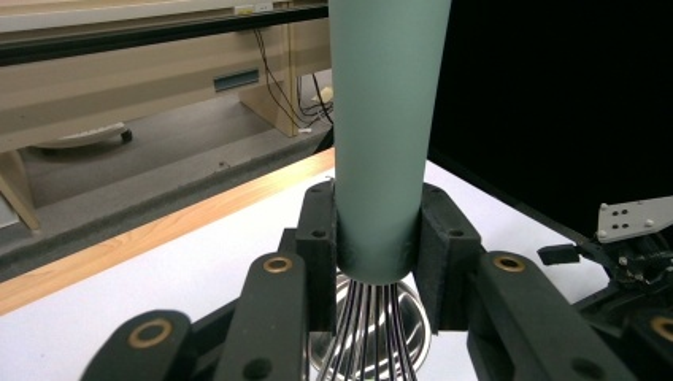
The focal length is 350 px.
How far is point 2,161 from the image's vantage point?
1.38 meters

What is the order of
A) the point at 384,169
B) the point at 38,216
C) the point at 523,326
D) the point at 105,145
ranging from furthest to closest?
1. the point at 105,145
2. the point at 38,216
3. the point at 384,169
4. the point at 523,326

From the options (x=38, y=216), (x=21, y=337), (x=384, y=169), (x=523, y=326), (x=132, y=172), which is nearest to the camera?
(x=523, y=326)

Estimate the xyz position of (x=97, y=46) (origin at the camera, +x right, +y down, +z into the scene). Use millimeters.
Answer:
(-635, -383, 907)

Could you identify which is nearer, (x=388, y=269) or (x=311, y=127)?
(x=388, y=269)

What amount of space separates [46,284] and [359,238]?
1.752ft

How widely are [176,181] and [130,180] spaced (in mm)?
229

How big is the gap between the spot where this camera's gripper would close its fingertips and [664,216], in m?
0.33

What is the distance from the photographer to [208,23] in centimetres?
106.4

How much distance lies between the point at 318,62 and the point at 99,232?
1299 mm

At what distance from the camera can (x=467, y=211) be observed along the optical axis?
550 mm

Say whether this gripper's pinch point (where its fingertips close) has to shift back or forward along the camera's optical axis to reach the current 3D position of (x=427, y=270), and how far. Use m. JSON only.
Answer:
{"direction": "back", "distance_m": 0.028}

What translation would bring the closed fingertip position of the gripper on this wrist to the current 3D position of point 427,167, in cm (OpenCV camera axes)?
(16.0, -5.1, 52.8)

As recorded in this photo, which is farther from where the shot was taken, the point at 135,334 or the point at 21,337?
the point at 21,337

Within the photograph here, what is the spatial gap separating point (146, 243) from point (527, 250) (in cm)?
55.0

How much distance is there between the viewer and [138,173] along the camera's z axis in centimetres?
173.2

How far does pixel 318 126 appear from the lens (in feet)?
7.04

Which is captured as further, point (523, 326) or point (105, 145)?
point (105, 145)

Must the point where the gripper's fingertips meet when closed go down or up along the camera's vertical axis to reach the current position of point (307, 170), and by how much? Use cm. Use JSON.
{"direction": "up", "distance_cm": 4.5}

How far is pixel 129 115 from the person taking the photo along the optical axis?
1415 millimetres

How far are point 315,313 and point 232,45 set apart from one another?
5.451 ft

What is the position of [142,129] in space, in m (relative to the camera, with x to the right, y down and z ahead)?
(-1.188, -0.375, 2.091)

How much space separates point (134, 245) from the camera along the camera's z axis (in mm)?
497

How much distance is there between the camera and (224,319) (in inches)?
2.58

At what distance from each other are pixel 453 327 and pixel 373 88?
0.189 feet

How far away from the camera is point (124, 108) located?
4.569ft

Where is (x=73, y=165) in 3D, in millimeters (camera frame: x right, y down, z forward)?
(-1363, -129, 1771)
